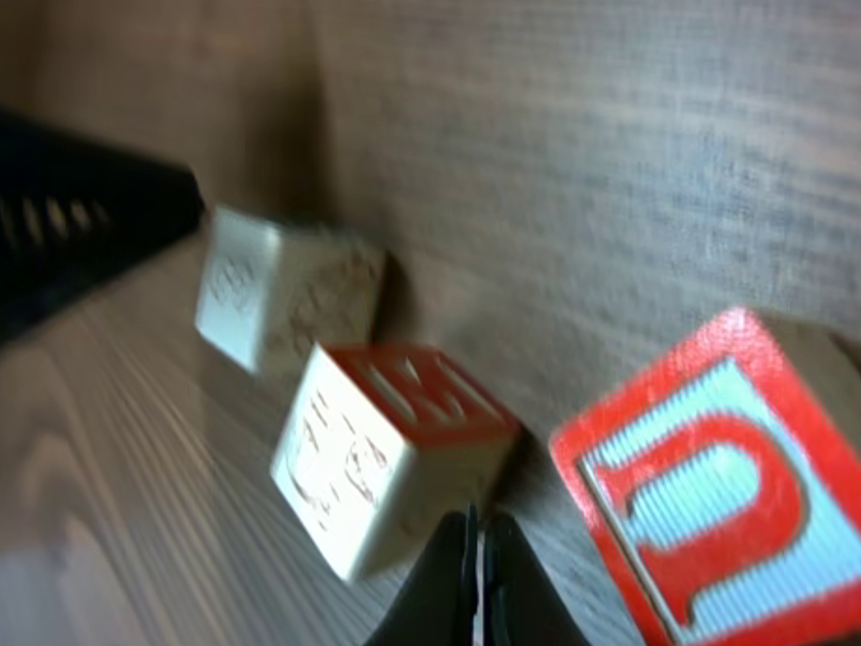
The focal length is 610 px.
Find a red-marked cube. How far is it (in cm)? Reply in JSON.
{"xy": [399, 437], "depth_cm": 9.4}
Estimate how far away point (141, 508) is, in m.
0.237
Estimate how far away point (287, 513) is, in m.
0.167
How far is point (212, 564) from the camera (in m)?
0.195
